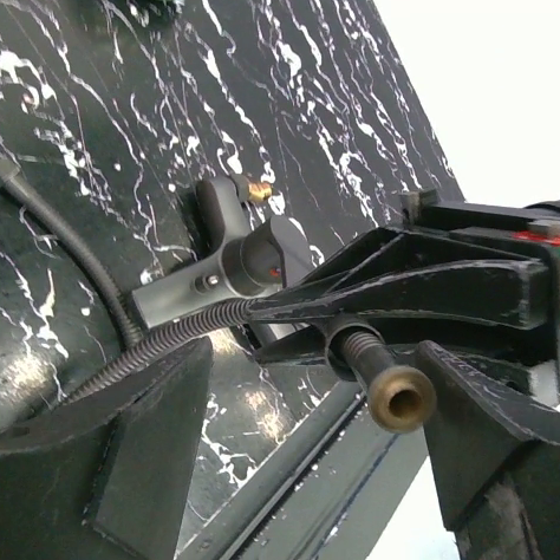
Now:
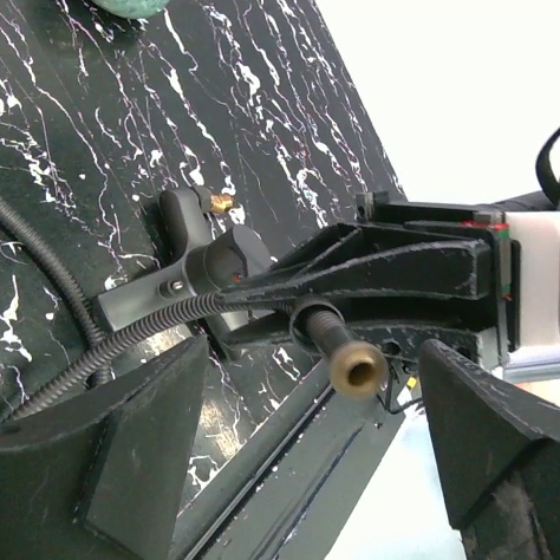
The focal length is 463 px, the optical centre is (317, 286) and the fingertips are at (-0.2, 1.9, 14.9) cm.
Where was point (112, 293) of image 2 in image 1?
[147, 288]
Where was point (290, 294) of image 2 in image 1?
[319, 313]
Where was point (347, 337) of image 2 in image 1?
[388, 362]
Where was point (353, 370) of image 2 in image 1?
[395, 398]
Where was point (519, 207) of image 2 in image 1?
out of view
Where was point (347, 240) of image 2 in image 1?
[387, 249]
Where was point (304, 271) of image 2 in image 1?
[337, 285]
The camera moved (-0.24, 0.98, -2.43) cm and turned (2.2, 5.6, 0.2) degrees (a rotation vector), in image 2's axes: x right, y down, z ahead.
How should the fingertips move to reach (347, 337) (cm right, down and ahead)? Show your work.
Same point in image 1: (388, 362)
Lens distortion: small
Without the rotation = (388, 362) rotated by (-2.2, -5.6, -0.2) degrees = (343, 379)
Parallax in y = 379 - 337 = 42 px
Pixels from centre = 379 - 286 = 93 px
Depth = (focal length * move down - pixels from centre * move ahead) / parallax = (463 * 0.98 - 93 * (-2.43)) / 42 = (453.74 - (-225.99)) / 42 = 679.73 / 42 = 16.2 cm
Right of the camera = (x - centre x) * depth / focal length = (347 - 317) * 16.2 / 463 = 1.0 cm
Down from the camera = (y - centre y) * depth / focal length = (337 - 286) * 16.2 / 463 = 1.8 cm
Offset = (right, down, depth) - fingertips = (1.0, 1.8, 16.2) - (-0.2, 1.9, 14.9) = (1.2, -0.1, 1.3) cm
Between the fingers? maybe
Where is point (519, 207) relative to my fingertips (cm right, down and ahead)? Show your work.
Same point in image 1: out of view, so can't triangulate
Depth by eye ~ 24.3 cm
Right of the camera = (x - centre x) * depth / focal length = (519 - 317) * 24.3 / 463 = 10.6 cm
Down from the camera = (y - centre y) * depth / focal length = (207 - 286) * 24.3 / 463 = -4.1 cm
Offset = (right, down, depth) - fingertips = (10.6, -4.1, 24.3) - (-0.2, 1.9, 14.9) = (10.8, -6.0, 9.4) cm
Between the fingers? no
